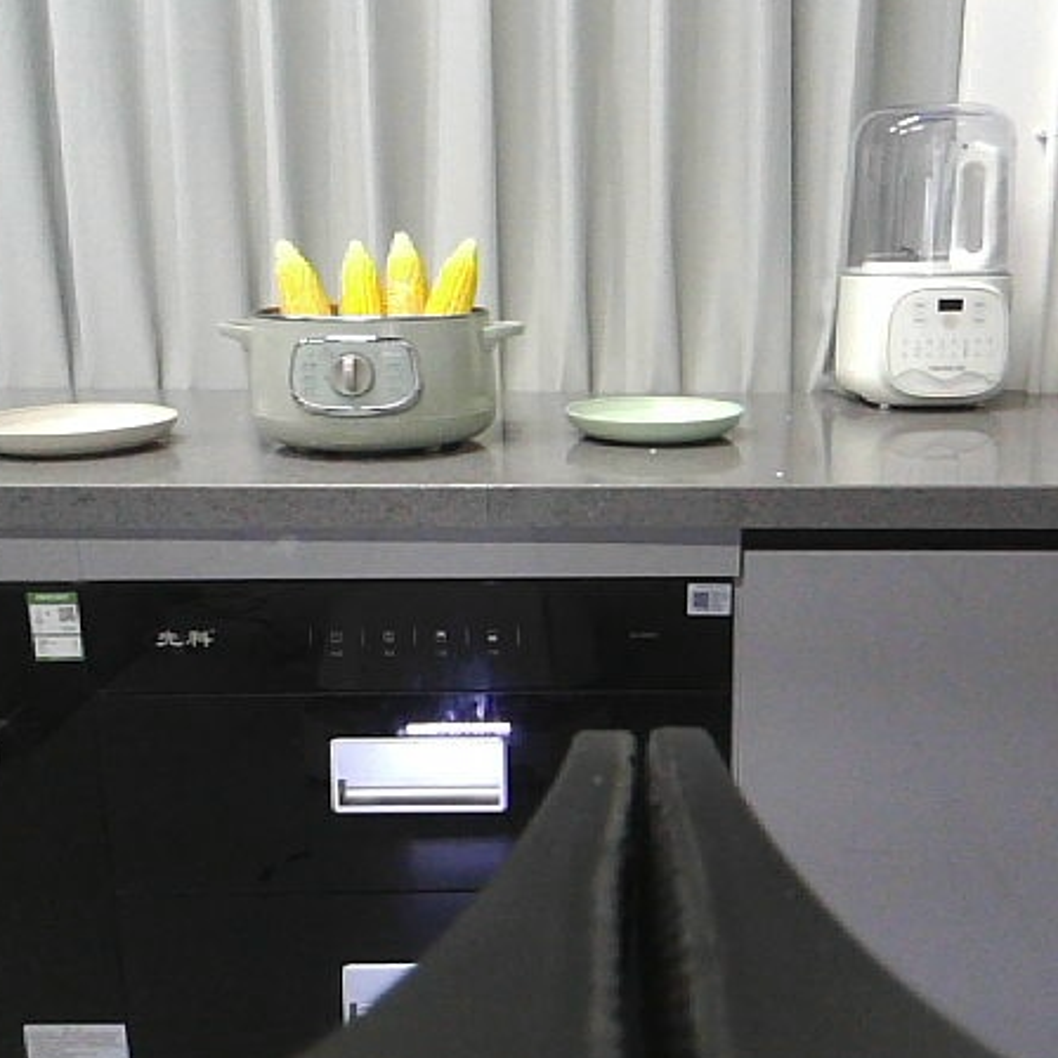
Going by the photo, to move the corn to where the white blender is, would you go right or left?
right

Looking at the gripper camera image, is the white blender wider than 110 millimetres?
yes

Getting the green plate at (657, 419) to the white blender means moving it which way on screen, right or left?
right

